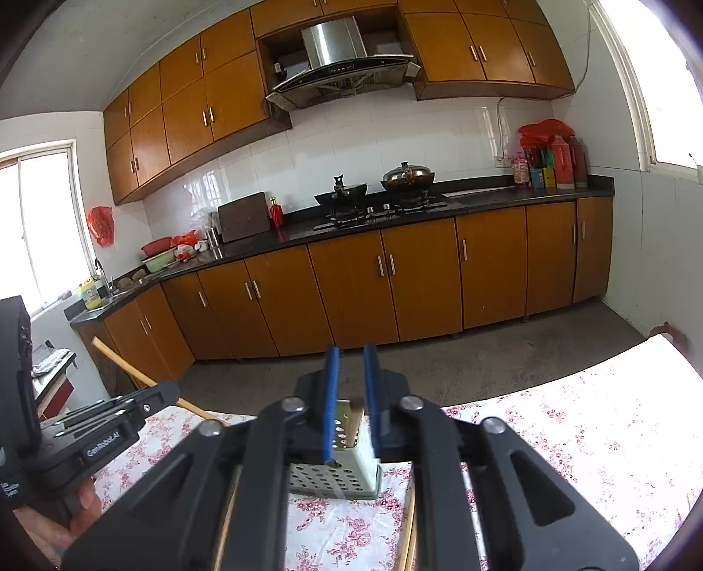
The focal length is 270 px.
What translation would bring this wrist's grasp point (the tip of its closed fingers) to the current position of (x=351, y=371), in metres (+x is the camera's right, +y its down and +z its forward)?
(0.006, 0.445, 1.359)

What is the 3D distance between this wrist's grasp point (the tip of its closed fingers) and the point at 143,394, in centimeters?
15.2

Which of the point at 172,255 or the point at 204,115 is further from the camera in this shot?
the point at 172,255

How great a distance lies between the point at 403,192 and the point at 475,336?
0.945m

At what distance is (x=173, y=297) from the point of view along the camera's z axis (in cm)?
160.4

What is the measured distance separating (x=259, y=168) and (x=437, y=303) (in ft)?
5.053

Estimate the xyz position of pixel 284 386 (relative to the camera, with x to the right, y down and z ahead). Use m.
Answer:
(-0.386, 0.585, 1.476)

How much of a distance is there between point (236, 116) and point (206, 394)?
176.8 cm

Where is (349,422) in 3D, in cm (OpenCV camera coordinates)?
(-0.1, 12.8, 23.4)

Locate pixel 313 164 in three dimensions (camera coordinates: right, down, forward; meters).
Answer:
(-0.257, -0.852, 1.737)

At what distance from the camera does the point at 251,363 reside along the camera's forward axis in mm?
1765

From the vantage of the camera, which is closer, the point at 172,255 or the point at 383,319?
the point at 383,319

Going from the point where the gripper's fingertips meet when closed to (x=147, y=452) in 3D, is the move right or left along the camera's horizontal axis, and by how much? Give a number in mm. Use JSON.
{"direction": "left", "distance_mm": 409}

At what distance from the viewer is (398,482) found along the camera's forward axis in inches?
11.05

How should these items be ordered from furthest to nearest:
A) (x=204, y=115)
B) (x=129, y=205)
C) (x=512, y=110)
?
(x=129, y=205)
(x=512, y=110)
(x=204, y=115)

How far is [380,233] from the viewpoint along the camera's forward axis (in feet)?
4.283

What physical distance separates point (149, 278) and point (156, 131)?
3.647 feet

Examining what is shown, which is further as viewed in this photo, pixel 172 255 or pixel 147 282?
pixel 172 255

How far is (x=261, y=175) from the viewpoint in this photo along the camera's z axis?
1799mm

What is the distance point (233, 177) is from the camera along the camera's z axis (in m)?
1.825

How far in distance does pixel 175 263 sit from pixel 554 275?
103.61 inches

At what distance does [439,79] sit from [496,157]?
0.739m

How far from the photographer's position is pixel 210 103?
1259mm

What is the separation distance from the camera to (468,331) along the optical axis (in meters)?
1.551

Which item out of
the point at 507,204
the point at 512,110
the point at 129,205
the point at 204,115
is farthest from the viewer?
the point at 129,205

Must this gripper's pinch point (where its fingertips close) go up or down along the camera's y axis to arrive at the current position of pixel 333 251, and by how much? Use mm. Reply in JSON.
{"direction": "up", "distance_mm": 218}

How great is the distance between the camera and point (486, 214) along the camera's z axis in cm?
120.7
